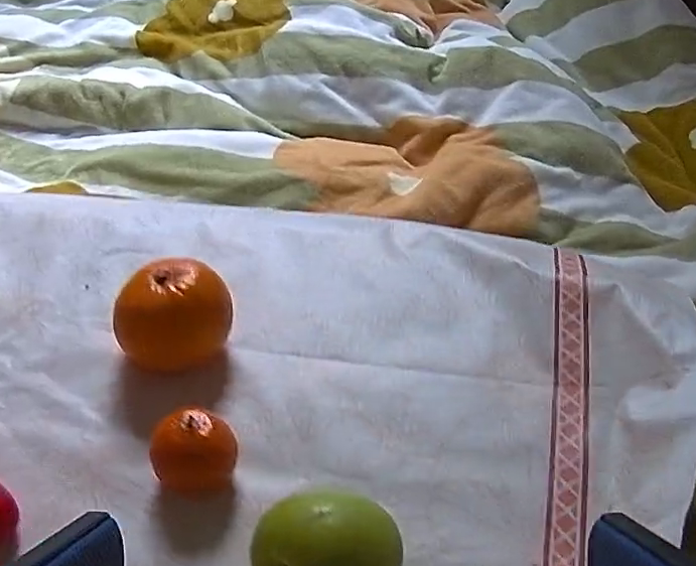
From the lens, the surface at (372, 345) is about 14.8 inches away.
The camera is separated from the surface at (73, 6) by 47.9 inches.
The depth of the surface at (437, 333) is 14.9 inches.
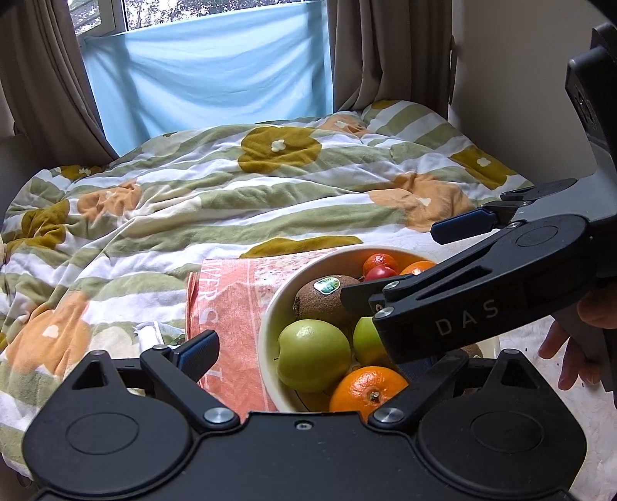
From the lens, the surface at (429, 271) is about 4.2 inches away.
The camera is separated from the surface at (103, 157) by 41.5 inches.
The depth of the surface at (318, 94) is 49.8 inches.
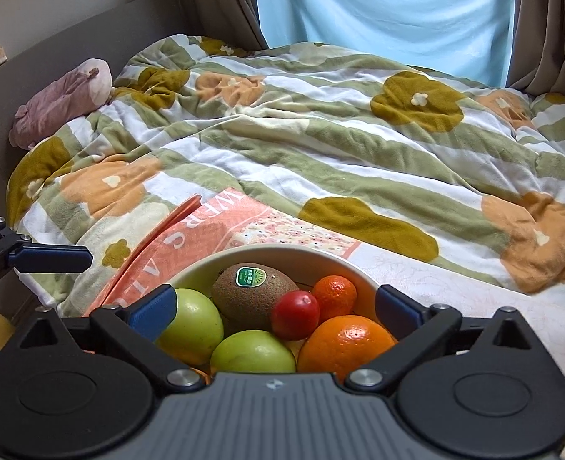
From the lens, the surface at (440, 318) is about 3.3 inches away.
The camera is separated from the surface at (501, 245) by 17.5 inches.
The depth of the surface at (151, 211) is 24.6 inches.
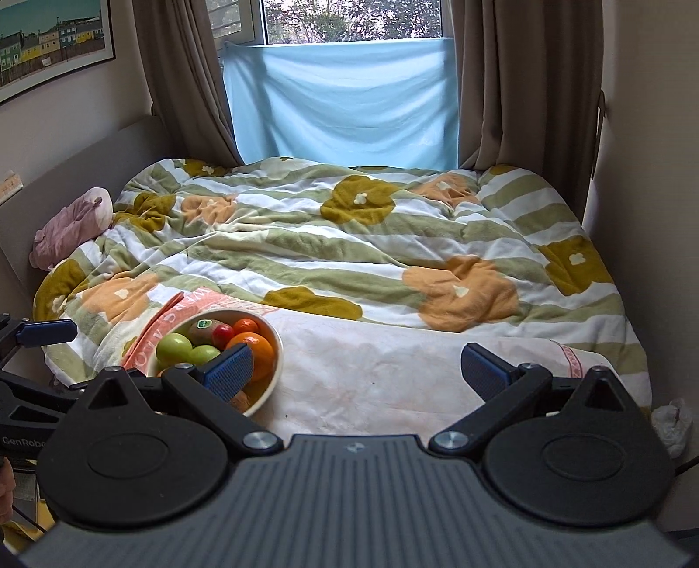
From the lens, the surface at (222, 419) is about 2.5 inches away.
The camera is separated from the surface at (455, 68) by 46.5 inches.
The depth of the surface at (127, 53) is 43.3 inches.
